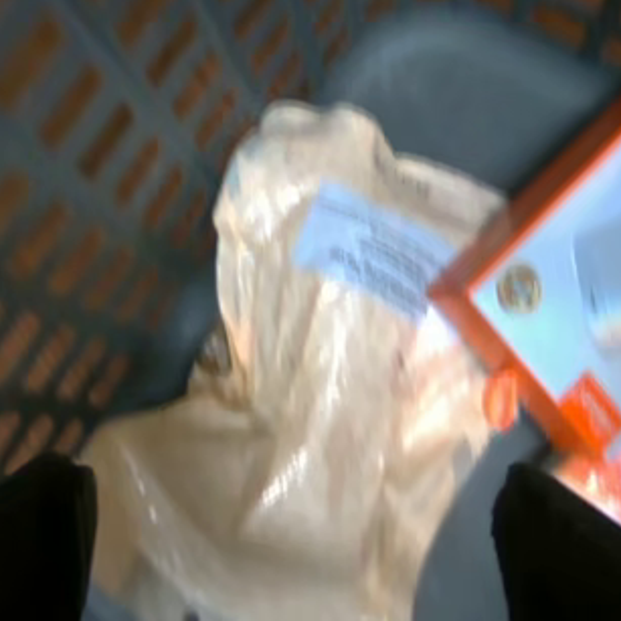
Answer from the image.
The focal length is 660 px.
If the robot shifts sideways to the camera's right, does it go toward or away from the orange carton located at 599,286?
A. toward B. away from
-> A
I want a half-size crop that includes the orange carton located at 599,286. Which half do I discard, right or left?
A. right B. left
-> B
